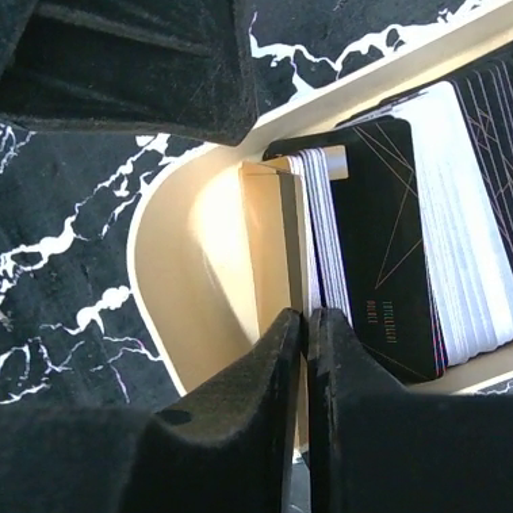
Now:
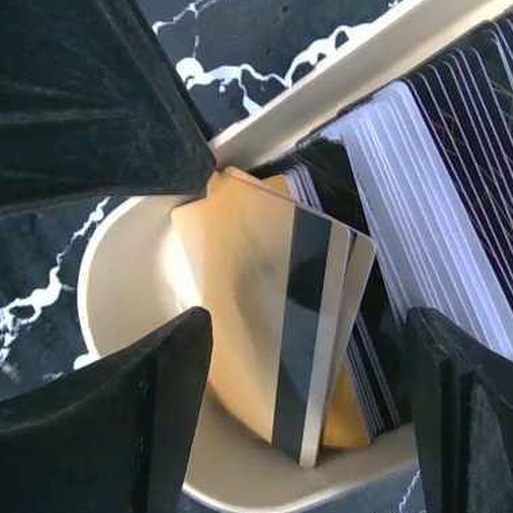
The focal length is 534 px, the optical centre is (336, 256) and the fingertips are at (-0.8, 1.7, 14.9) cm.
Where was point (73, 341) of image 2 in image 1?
[81, 292]
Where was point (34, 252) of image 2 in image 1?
[51, 199]
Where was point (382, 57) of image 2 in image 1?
[433, 58]
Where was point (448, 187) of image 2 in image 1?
[476, 176]
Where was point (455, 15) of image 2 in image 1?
[504, 28]
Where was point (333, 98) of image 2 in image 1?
[381, 87]
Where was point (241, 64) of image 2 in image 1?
[295, 44]
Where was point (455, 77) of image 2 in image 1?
[495, 83]
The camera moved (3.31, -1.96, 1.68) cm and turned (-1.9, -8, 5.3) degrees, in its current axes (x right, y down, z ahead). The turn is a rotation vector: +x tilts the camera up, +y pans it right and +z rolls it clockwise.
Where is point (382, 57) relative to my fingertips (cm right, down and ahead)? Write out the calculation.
Match in image 1: (433, 58)
Lens distortion: small
Corrected for the turn = (433, 58) rotated by (1.9, 8, -5.3) degrees = (494, 18)
Disparity in x = 494 - 382 = 112 px
Pixels from centre = 494 - 336 = 158 px
Depth = (focal length * move right - pixels from centre * move ahead) / disparity = (534 * 3.31 - 158 * 1.68) / 112 = (1767.54 - 265.44) / 112 = 1502.1 / 112 = 13.4 cm
Right of the camera = (x - centre x) * depth / focal length = (382 - 336) * 13.4 / 534 = 1.2 cm
Down from the camera = (y - centre y) * depth / focal length = (57 - 256) * 13.4 / 534 = -5.0 cm
From the fingertips = (right, down, depth) - fingertips = (1.2, -5.0, 13.4) - (-0.8, 1.7, 14.9) = (2.0, -6.7, -1.5) cm
Between the fingers? no
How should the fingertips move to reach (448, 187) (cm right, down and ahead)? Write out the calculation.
Match in image 1: (476, 176)
Lens distortion: small
Corrected for the turn = (476, 176) rotated by (1.9, 8, -5.3) degrees = (551, 137)
Disparity in x = 551 - 448 = 103 px
Pixels from centre = 551 - 336 = 215 px
Depth = (focal length * move right - pixels from centre * move ahead) / disparity = (534 * 3.31 - 215 * 1.68) / 103 = (1767.54 - 361.2) / 103 = 1406.34 / 103 = 13.7 cm
Right of the camera = (x - centre x) * depth / focal length = (448 - 336) * 13.7 / 534 = 2.9 cm
Down from the camera = (y - centre y) * depth / focal length = (187 - 256) * 13.7 / 534 = -1.8 cm
From the fingertips = (right, down, depth) - fingertips = (2.9, -1.8, 13.7) - (-0.8, 1.7, 14.9) = (3.7, -3.5, -1.2) cm
Between the fingers? no
